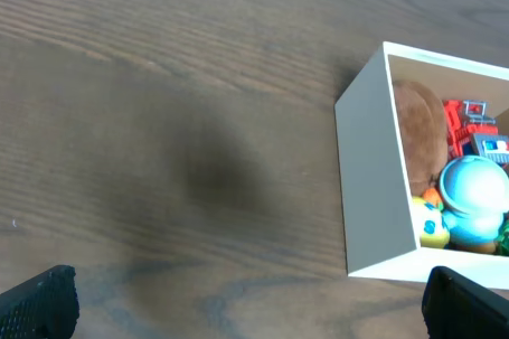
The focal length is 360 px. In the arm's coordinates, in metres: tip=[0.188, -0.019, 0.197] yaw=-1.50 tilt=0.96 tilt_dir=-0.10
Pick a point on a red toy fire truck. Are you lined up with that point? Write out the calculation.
Red toy fire truck: pixel (474, 139)
Spot straight below the gripper: (179, 328)
Error right in the picture ≈ 0.253 m
Error up in the picture ≈ 0.162 m
Picture right, in the arm's axes = (cos(yaw), sin(yaw)) = (cos(-1.50), sin(-1.50)) = (0.071, -0.997)
Picture up, in the arm's axes = (-sin(yaw), cos(yaw)) = (0.997, 0.071)
Move = error right × picture right + error up × picture up = 0.253 × (0.071, -0.997) + 0.162 × (0.997, 0.071) = (0.179, -0.241) m
New position = tip + move = (0.188, -0.019) + (0.179, -0.241) = (0.367, -0.260) m
Distance to move = √(0.179² + (-0.241)²) = 0.300 m
Lined up (within 0.02 m)? 0.300 ≥ 0.02, so no
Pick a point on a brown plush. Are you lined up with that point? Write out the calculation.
Brown plush: pixel (420, 107)
Spot straight below the gripper: (179, 328)
Error right in the picture ≈ 0.181 m
Error up in the picture ≈ 0.171 m
Picture right, in the arm's axes = (cos(yaw), sin(yaw)) = (cos(-1.50), sin(-1.50)) = (0.071, -0.997)
Picture up, in the arm's axes = (-sin(yaw), cos(yaw)) = (0.997, 0.071)
Move = error right × picture right + error up × picture up = 0.181 × (0.071, -0.997) + 0.171 × (0.997, 0.071) = (0.183, -0.168) m
New position = tip + move = (0.188, -0.019) + (0.183, -0.168) = (0.371, -0.187) m
Distance to move = √(0.183² + (-0.168)²) = 0.248 m
Lined up (within 0.02 m)? 0.248 ≥ 0.02, so no
